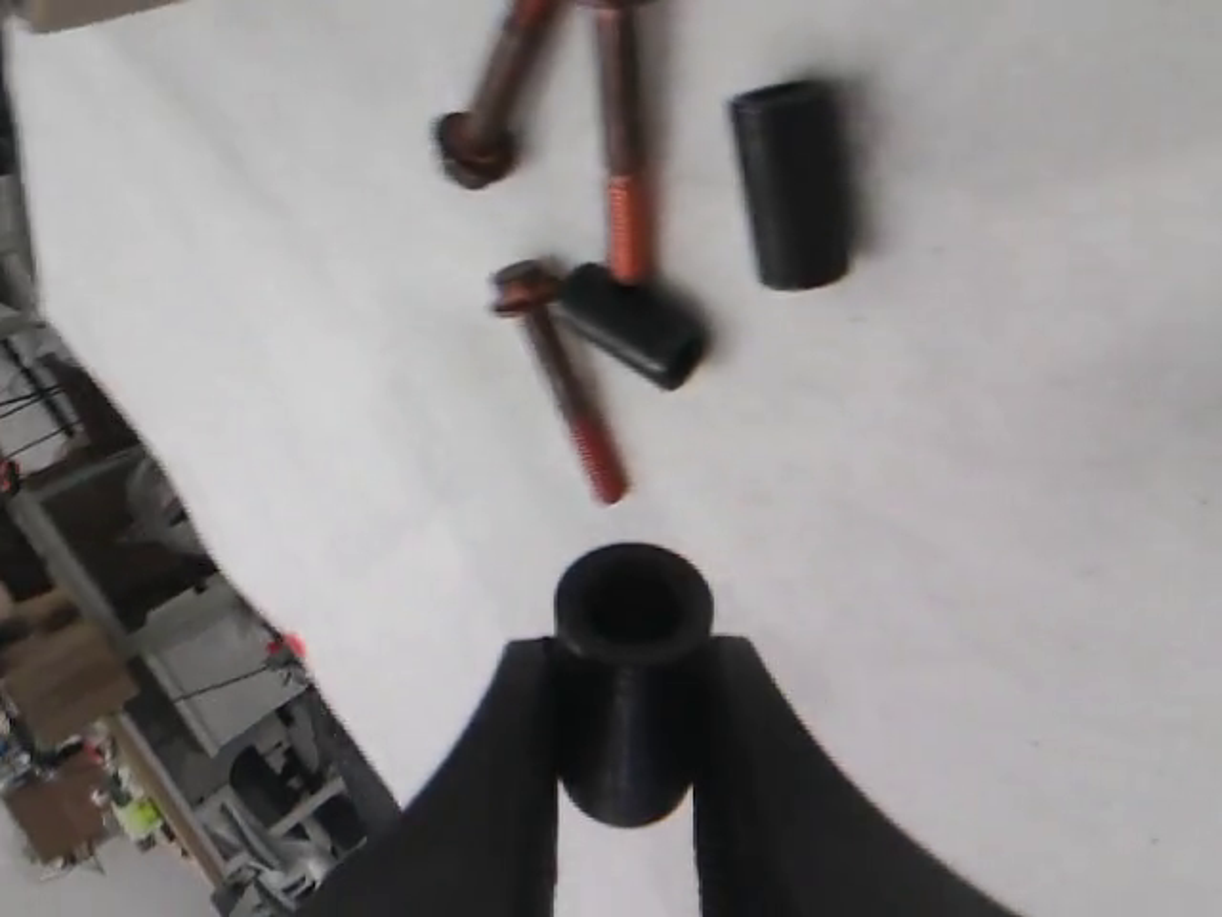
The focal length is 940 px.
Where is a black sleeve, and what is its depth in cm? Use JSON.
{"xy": [631, 734], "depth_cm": 10.1}
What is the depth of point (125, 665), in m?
2.176
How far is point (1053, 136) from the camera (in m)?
0.135
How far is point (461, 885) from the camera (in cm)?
6.9
